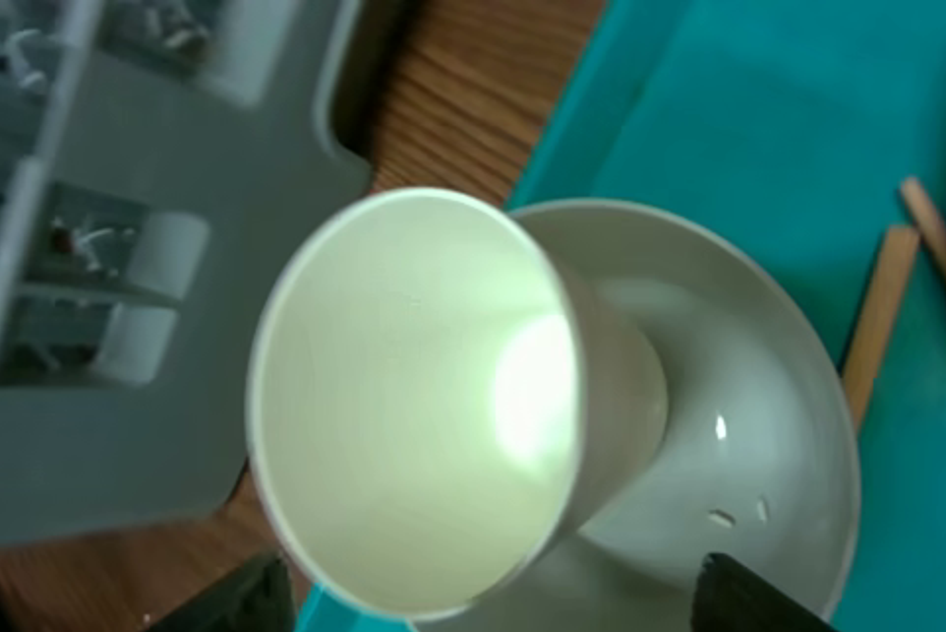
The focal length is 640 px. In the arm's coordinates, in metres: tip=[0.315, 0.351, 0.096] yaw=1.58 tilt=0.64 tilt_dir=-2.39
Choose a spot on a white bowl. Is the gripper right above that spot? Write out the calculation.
White bowl: pixel (754, 453)
Where the gripper would land: (645, 484)
Gap right in the picture ≈ 0.028 m
Gap up in the picture ≈ 0.011 m
Picture right, in the arm's axes = (cos(yaw), sin(yaw)) = (cos(1.58), sin(1.58)) = (-0.009, 1.000)
Picture up, in the arm's axes = (-sin(yaw), cos(yaw)) = (-1.000, -0.009)
Move = gap right × picture right + gap up × picture up = 0.028 × (-0.009, 1.000) + 0.011 × (-1.000, -0.009) = (-0.011, 0.028) m
Goal = tip + move = (0.315, 0.351) + (-0.011, 0.028) = (0.304, 0.379) m
Length of the move = √((-0.011)² + 0.028²) = 0.030 m
Lined up (within 0.02 m)? 0.030 ≥ 0.02, so no
